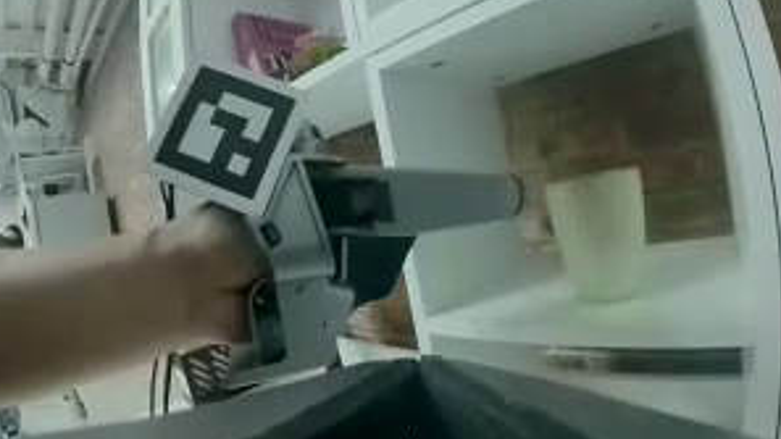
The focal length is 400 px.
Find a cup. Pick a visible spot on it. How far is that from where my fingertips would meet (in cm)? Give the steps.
Where the fingertips would meet: pixel (396, 355), depth: about 10.7 cm
Cup: pixel (598, 230), depth: about 27.8 cm
Ahead = object depth - fingertip depth = 27.8 - 10.7 = 17.1 cm
Right of the fingertips: about 13.8 cm
Down from the fingertips: about -0.8 cm
Distance = sqrt(ahead^2 + right^2 + down^2) = sqrt(17.1^2 + 13.8^2 + (-0.8)^2) = 22.0 cm
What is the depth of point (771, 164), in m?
0.179
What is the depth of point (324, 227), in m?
0.190
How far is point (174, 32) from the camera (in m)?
0.621
